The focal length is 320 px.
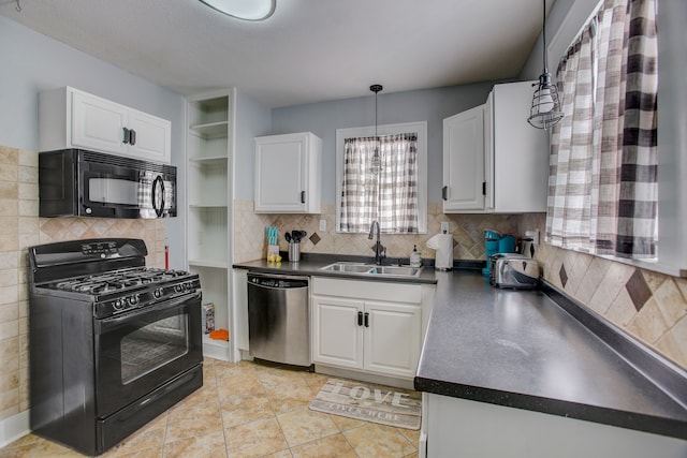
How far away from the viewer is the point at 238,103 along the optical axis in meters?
3.02

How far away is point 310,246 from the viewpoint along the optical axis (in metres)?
3.37

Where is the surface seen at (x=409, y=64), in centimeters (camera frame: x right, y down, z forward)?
(51, -127, 247)

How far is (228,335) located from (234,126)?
2017 mm

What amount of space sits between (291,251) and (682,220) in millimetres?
2824

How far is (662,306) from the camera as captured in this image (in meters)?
0.92

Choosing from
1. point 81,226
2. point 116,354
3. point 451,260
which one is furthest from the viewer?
point 451,260

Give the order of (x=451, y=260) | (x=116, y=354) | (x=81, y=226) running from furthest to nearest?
(x=451, y=260)
(x=81, y=226)
(x=116, y=354)

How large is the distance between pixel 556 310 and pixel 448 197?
1.24 m

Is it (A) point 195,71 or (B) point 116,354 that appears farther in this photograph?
(A) point 195,71

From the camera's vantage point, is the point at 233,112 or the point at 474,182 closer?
the point at 474,182

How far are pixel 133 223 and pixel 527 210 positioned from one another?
291 centimetres

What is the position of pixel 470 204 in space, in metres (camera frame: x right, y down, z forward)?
(0.94, -0.18, 2.37)

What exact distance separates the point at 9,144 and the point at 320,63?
80.4 inches

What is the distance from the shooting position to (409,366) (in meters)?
2.44

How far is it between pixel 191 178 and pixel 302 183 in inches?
44.3

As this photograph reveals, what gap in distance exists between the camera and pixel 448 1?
5.69 ft

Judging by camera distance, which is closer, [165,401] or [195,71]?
[165,401]

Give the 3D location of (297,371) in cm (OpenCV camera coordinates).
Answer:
(-40, 125, 280)

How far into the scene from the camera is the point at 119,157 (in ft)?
7.29

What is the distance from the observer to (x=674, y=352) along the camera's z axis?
33.6 inches

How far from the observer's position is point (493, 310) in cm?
154

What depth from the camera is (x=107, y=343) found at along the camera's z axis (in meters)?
1.80
